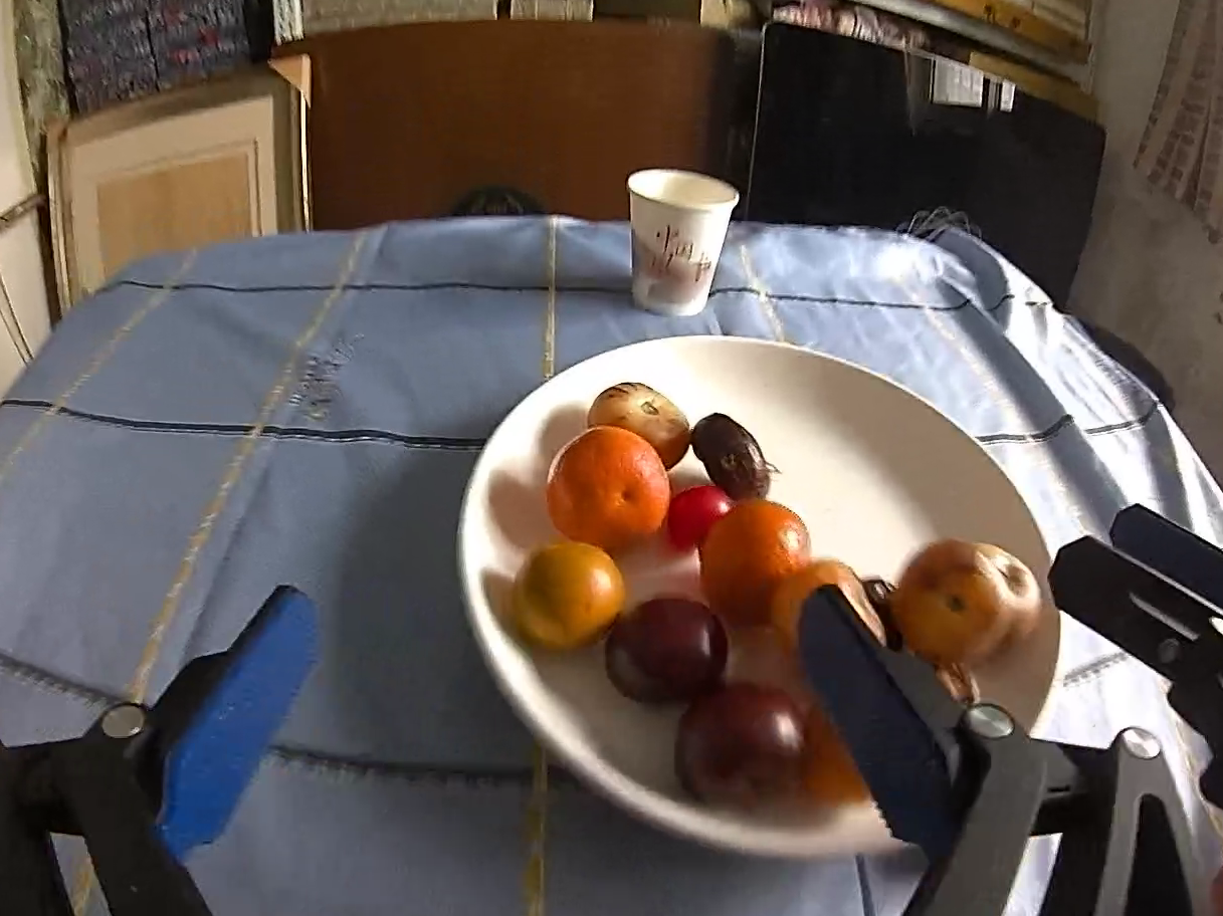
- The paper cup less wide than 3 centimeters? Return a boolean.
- false
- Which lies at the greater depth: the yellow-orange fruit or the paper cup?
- the paper cup
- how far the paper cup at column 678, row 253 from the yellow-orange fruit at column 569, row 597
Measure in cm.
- 25.9 centimeters
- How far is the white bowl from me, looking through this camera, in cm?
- 28.5 centimeters
